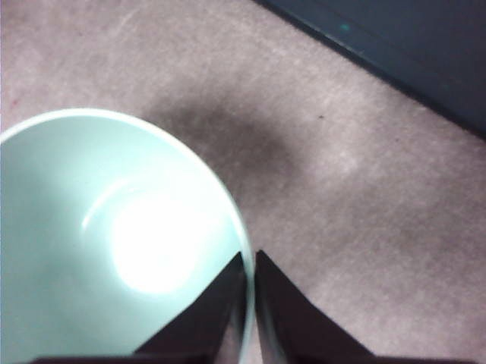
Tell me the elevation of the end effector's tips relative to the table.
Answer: approximately 38 millimetres
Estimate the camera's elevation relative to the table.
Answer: approximately 160 millimetres
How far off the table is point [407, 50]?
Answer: approximately 0 millimetres
